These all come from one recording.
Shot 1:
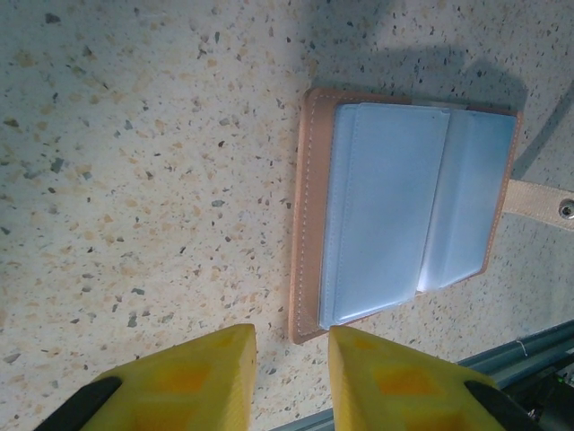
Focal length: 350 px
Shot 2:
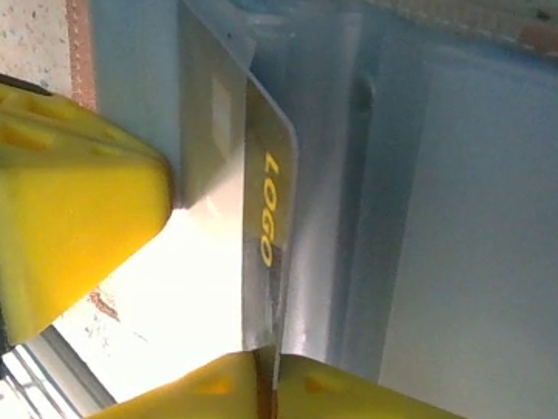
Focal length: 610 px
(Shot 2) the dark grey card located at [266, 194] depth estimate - 9.9 cm.
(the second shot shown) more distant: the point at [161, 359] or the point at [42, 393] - The point at [42, 393].
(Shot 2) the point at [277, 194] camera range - 9.5 cm.
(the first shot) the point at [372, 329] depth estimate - 18.9 cm.
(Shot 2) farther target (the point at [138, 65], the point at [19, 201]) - The point at [138, 65].
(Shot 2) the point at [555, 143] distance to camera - 7.3 cm.
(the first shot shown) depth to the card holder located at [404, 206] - 15.7 cm.
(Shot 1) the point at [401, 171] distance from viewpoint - 15.0 cm.
